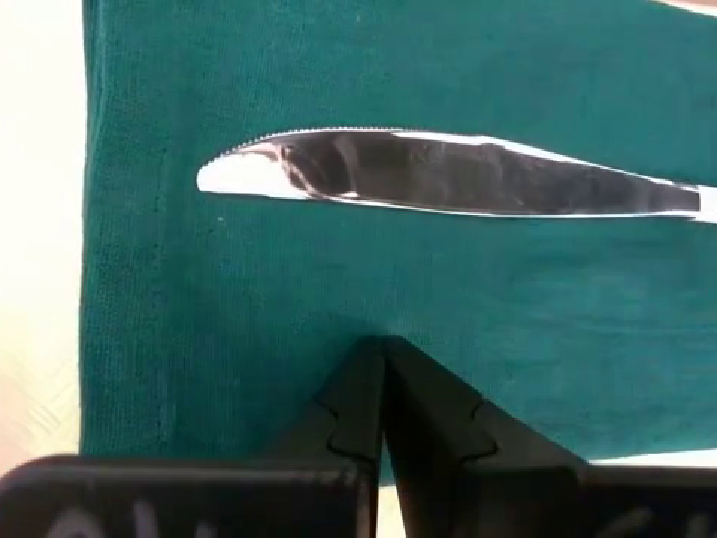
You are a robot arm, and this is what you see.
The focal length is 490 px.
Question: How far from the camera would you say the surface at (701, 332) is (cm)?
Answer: Approximately 14.0 cm.

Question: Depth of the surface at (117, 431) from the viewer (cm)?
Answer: That's 9.3 cm.

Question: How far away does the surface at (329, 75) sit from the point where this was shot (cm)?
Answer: 11.0 cm.

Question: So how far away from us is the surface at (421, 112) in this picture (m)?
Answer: Looks like 0.117 m.

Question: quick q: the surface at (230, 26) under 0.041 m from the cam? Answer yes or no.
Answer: No.

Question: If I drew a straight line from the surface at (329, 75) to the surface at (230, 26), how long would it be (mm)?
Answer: It comes to 24 mm.

